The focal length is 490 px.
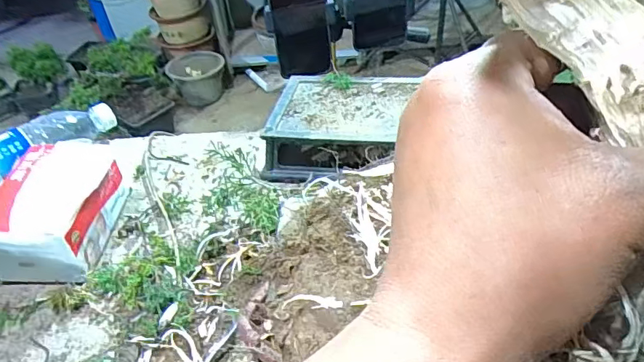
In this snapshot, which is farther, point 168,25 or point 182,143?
point 168,25

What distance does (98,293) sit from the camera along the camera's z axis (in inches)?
17.13

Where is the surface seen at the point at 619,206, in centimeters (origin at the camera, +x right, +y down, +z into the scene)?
(7.9, 0.7, 12.9)

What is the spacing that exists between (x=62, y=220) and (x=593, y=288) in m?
0.41

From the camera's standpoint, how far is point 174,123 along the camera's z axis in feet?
5.44

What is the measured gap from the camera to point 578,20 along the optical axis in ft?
0.50

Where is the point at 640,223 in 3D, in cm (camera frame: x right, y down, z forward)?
(8.5, 1.1, 13.0)

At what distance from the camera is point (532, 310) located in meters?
0.13

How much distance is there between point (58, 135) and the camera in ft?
1.81

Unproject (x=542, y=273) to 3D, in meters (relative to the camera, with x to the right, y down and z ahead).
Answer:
(0.057, 0.024, 0.127)

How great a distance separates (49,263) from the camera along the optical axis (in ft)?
1.41

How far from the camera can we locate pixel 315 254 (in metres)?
0.23

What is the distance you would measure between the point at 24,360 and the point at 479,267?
40.9cm

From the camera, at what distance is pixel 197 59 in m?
1.80

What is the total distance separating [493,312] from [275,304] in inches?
4.56

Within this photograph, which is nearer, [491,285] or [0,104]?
[491,285]

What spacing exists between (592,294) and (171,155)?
0.52 meters

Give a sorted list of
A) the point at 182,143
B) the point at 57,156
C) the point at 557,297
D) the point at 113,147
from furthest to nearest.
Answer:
1. the point at 182,143
2. the point at 113,147
3. the point at 57,156
4. the point at 557,297

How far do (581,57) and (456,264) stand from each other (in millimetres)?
81

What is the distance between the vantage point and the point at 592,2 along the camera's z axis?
15.0cm

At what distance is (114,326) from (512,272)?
1.237 ft

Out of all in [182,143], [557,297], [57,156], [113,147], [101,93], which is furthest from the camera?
[101,93]

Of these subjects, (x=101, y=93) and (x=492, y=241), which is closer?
(x=492, y=241)
